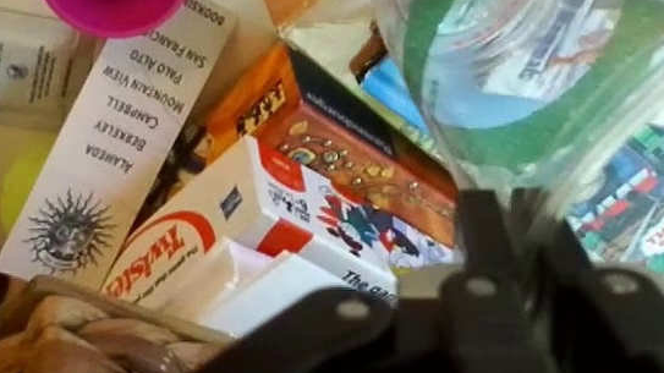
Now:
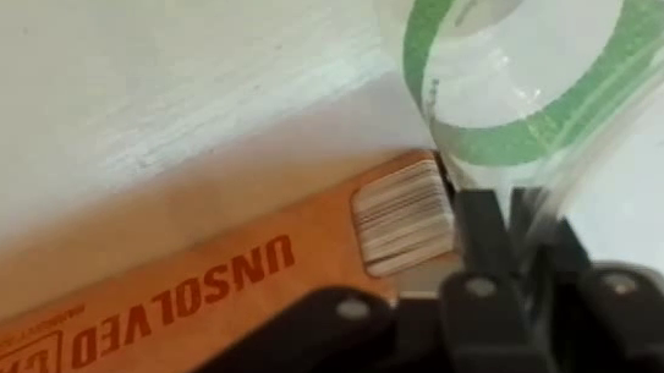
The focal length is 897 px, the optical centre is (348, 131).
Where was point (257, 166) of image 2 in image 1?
out of view
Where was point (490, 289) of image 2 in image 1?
on the gripper
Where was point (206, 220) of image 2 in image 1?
out of view
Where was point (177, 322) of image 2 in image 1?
out of view
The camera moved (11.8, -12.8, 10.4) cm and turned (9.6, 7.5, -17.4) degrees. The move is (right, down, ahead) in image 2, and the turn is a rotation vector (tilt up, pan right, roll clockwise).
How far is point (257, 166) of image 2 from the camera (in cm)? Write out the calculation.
In image 1: out of view, so can't triangulate
Depth ≈ 27.7 cm
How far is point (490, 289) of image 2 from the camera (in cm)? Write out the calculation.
In image 1: it moves with the camera, so can't triangulate
Depth ≈ 12.7 cm
